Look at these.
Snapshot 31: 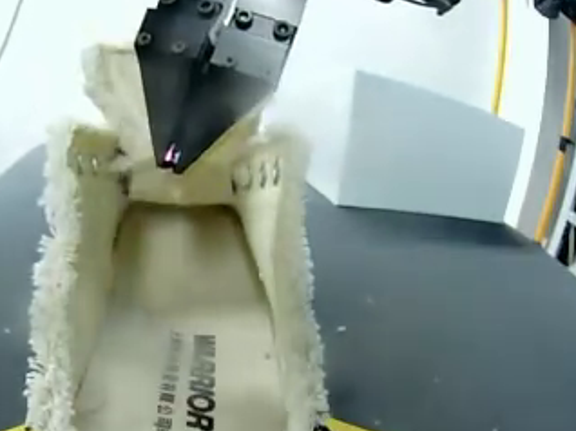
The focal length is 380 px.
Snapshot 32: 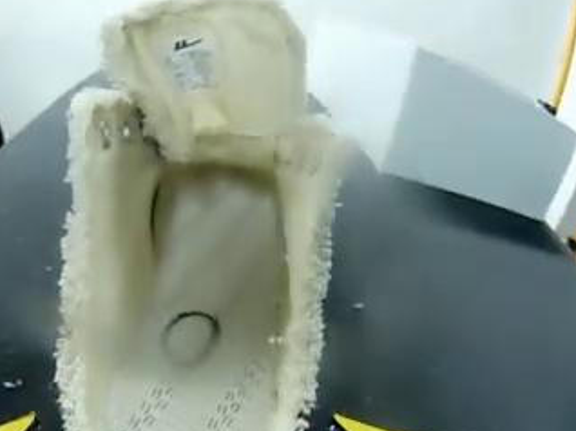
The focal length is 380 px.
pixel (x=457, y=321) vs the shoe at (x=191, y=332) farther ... pixel (x=457, y=321)
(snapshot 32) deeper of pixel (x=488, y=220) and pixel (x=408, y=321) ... pixel (x=488, y=220)
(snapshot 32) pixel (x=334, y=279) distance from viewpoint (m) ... 0.229
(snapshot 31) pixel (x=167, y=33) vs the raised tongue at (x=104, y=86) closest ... pixel (x=167, y=33)
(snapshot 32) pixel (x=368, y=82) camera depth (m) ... 0.432
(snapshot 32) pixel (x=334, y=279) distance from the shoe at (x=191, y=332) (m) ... 0.107
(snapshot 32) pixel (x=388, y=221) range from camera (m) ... 0.314
